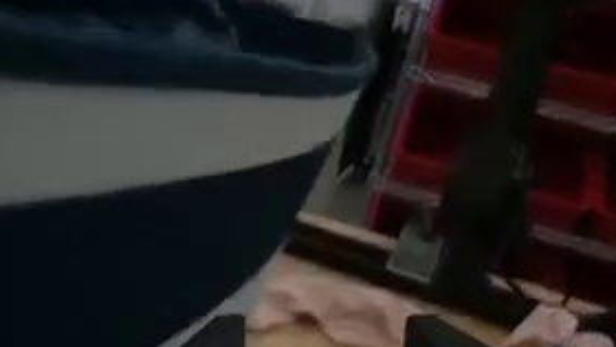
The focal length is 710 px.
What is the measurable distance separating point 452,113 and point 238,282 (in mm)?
2126

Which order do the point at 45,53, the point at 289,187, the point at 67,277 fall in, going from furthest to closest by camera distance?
the point at 289,187 → the point at 67,277 → the point at 45,53

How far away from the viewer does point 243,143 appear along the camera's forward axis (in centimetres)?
19.1

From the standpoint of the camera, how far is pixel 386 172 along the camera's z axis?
2306mm

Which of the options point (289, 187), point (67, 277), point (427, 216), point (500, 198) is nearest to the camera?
point (67, 277)

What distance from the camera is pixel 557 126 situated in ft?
7.390

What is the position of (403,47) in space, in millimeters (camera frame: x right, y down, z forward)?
(301, -400, 2334)

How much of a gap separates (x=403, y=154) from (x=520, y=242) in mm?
1536

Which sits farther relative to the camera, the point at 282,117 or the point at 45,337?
the point at 282,117

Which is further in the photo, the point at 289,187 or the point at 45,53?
the point at 289,187

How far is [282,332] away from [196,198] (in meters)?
0.433

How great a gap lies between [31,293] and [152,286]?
0.051m

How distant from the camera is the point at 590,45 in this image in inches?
89.47

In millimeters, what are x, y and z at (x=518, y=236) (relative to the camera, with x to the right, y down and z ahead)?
(216, 66, 748)

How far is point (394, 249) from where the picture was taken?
33.39 inches

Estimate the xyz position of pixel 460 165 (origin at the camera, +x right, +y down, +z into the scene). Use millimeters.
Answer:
(156, -7, 748)

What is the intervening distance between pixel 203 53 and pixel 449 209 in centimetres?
63.5

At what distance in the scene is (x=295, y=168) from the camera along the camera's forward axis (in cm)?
23.8

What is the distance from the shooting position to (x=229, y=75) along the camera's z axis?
0.166 metres

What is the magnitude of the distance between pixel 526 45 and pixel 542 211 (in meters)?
1.507

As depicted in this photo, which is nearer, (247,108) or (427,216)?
(247,108)

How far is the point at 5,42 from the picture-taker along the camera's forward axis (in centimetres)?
10.7

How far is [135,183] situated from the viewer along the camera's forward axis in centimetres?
15.6
